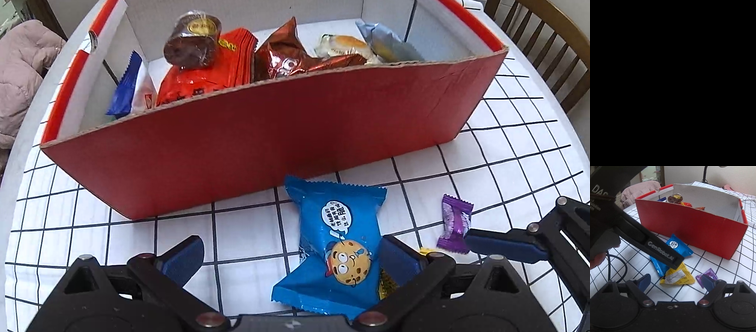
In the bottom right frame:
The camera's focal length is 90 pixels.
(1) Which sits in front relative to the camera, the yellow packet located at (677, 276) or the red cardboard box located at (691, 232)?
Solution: yellow packet
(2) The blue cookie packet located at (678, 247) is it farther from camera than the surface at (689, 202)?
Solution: No
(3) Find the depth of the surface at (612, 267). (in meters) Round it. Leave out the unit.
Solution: 0.21
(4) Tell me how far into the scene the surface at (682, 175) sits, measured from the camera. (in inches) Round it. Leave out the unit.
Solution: 36
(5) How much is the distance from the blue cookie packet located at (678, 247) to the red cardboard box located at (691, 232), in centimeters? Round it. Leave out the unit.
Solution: 4
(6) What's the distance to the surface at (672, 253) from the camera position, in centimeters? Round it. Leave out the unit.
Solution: 11
